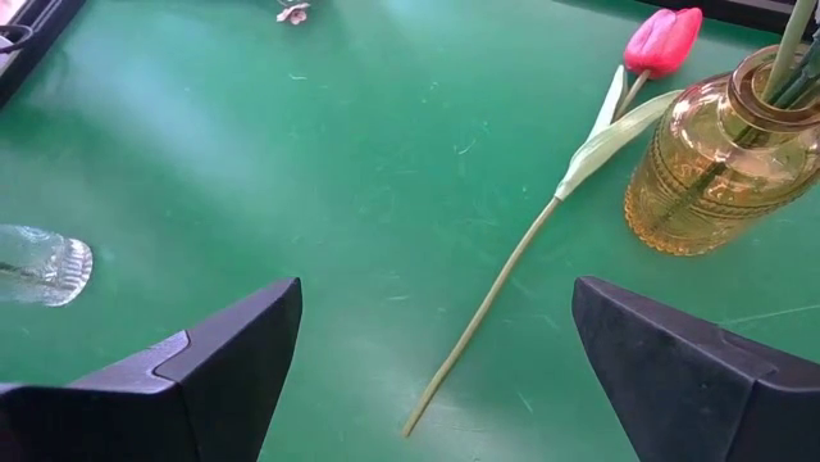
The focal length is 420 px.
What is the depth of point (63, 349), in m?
0.37
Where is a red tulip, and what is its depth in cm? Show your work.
Position in the image: (661, 37)
Edges: (640, 26), (688, 52)
Apparent size = sqrt((688 - 640)**2 + (52 - 26)**2) = 55 px
True size ~ 3.5 cm
Distance = focal length * true size / apparent size = 420 * 3.5 / 55 = 26.7 cm
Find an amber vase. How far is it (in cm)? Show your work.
Position in the image: (711, 162)
Edges: (684, 93), (762, 217)
Apparent size = sqrt((762 - 684)**2 + (217 - 93)**2) = 146 px
True size ~ 6.3 cm
Distance = focal length * true size / apparent size = 420 * 6.3 / 146 = 18.1 cm
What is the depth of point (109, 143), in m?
0.43
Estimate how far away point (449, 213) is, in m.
0.30
